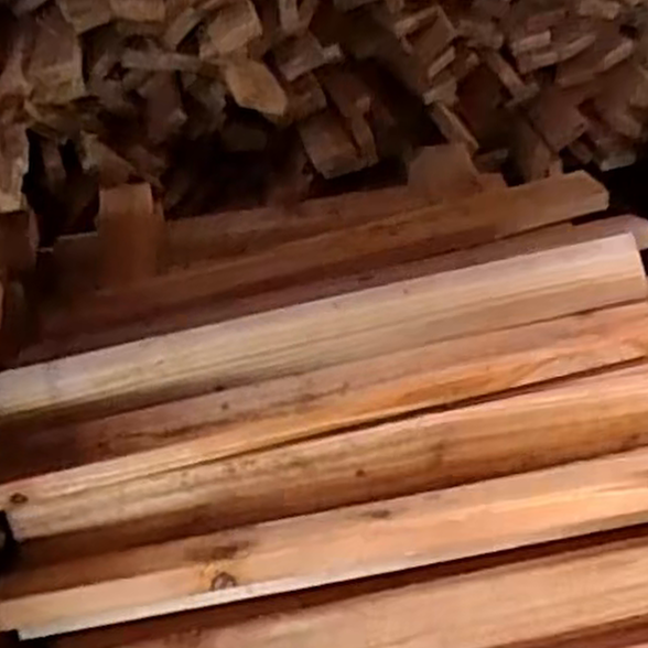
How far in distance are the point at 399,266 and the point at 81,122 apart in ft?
1.68

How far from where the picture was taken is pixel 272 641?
21.51 inches

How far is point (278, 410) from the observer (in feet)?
1.96

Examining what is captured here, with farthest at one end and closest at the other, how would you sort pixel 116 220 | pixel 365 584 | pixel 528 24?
pixel 528 24, pixel 116 220, pixel 365 584

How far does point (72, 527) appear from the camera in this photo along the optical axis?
58.6 cm

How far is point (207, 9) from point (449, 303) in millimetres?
485

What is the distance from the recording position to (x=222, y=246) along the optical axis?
0.93 meters

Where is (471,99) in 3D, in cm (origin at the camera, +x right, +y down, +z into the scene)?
(19.8, -29.7, 116.3)

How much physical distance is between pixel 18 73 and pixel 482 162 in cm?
60.9

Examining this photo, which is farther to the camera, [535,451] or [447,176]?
[447,176]

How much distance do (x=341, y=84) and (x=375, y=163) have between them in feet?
0.36

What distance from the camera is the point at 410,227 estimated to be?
80.7 cm

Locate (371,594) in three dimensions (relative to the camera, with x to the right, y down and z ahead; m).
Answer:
(0.032, 0.178, 0.563)

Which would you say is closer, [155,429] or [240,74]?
[155,429]

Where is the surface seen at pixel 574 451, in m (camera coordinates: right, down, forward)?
(0.183, 0.093, 0.622)

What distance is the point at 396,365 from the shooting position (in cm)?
62.9

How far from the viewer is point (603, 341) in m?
0.63

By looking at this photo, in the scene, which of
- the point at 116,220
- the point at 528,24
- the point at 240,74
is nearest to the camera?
the point at 116,220

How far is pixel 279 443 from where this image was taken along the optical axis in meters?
0.59

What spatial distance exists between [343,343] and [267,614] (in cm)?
20.1

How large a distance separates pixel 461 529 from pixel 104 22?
2.352 ft

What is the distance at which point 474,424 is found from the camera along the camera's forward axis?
0.60 metres

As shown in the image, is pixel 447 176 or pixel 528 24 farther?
pixel 528 24
